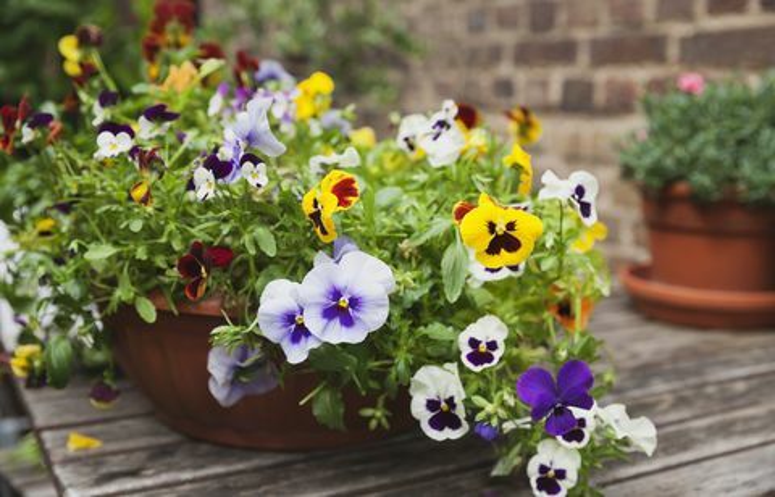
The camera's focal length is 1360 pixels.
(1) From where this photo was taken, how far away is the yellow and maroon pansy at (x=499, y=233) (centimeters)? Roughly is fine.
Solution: 97 cm
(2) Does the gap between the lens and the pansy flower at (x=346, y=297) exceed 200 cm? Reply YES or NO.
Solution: NO
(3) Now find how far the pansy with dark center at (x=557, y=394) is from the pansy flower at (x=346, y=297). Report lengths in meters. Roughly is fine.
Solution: 0.17 m
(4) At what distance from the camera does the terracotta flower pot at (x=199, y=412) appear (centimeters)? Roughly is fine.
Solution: 111 cm
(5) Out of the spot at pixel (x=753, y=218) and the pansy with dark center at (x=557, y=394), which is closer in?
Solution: the pansy with dark center at (x=557, y=394)
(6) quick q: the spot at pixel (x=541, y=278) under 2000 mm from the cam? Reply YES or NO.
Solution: YES
